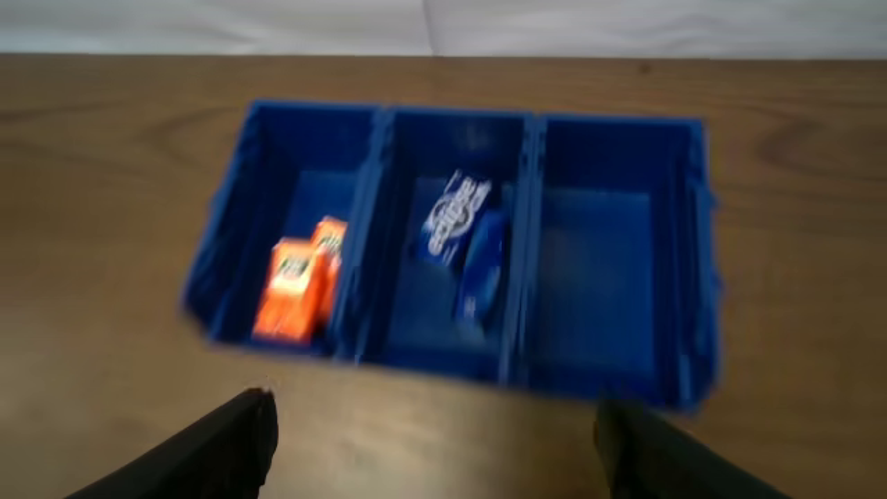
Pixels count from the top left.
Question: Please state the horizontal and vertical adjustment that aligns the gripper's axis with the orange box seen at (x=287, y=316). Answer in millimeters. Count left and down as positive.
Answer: [+102, +100]

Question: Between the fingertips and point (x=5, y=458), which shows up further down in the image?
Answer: point (x=5, y=458)

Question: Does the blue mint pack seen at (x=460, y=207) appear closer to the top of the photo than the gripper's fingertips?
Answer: yes

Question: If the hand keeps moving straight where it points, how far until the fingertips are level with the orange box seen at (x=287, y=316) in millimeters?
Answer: 163

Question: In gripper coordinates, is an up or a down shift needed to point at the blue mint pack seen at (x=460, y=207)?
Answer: down

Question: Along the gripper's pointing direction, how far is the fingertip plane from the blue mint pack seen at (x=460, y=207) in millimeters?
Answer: 230

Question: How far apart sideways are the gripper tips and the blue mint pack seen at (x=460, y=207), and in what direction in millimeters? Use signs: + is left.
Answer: -9

